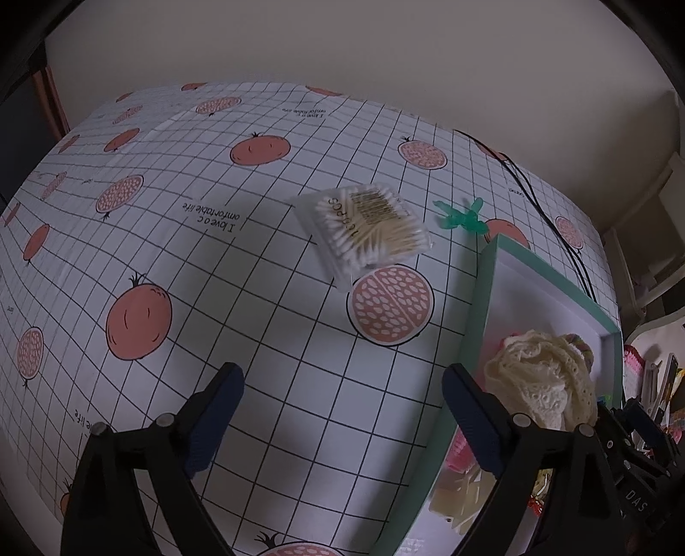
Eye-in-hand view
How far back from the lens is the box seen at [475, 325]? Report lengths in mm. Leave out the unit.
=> 168
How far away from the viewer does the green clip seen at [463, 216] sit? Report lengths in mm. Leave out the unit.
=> 225
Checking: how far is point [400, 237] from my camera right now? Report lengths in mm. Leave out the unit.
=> 181
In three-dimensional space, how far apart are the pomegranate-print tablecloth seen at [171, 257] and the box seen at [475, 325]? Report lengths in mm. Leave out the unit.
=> 239
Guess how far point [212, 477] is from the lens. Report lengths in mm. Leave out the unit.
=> 119
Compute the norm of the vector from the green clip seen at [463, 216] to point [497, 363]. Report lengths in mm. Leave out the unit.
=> 149
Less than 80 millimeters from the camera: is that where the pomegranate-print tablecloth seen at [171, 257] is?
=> no
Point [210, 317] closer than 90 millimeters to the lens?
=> no
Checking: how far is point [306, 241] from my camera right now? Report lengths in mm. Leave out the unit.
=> 201
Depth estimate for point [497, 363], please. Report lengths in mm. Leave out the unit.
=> 133
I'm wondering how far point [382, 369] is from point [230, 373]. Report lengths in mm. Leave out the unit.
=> 101
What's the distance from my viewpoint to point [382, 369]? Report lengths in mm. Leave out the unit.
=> 165
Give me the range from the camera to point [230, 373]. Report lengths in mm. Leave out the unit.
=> 96
